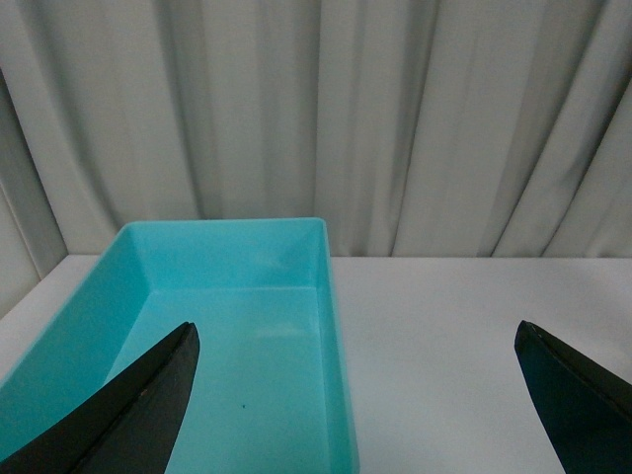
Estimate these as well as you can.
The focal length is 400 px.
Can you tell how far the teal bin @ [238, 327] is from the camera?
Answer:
45.5 cm.
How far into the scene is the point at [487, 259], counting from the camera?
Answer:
59.4 cm.
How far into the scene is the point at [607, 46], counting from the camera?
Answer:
41.1 cm.
